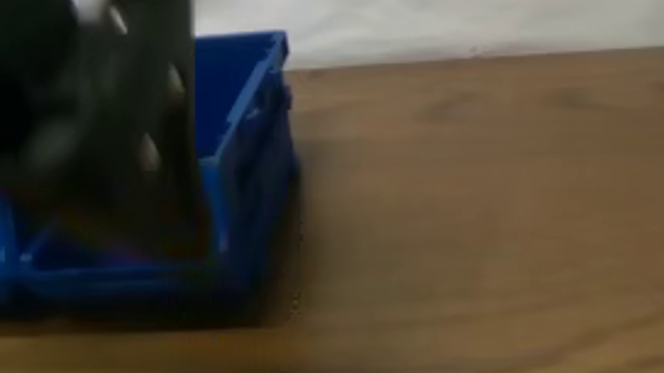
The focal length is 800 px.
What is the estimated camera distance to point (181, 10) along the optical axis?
0.644ft

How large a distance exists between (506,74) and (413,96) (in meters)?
0.074

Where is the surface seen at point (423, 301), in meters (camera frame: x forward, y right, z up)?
(0.376, 0.044, -0.054)

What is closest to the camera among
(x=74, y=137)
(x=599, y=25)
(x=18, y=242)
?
(x=74, y=137)

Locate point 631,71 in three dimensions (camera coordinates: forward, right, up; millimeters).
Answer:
(554, 218, 84)

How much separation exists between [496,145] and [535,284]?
5.45 inches

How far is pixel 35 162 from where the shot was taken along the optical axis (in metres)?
0.159

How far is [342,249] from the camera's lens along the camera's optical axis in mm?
421

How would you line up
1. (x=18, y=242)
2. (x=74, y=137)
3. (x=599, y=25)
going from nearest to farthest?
(x=74, y=137) < (x=18, y=242) < (x=599, y=25)

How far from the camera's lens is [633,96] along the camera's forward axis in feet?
1.708

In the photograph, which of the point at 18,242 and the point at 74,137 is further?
the point at 18,242

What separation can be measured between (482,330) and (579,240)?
8.2cm

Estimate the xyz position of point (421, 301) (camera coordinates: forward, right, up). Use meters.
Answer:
(0.377, 0.043, -0.054)

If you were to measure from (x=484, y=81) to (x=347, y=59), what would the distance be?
0.366 ft

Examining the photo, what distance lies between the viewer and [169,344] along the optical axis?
37.9 centimetres

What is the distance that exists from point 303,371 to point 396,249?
9.2cm

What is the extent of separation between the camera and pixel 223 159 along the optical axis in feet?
1.176

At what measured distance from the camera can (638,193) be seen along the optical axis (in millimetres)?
424

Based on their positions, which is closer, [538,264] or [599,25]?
[538,264]

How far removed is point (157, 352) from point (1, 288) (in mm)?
75

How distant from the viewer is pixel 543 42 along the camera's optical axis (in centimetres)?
59.5

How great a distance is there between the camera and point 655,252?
14.88 inches
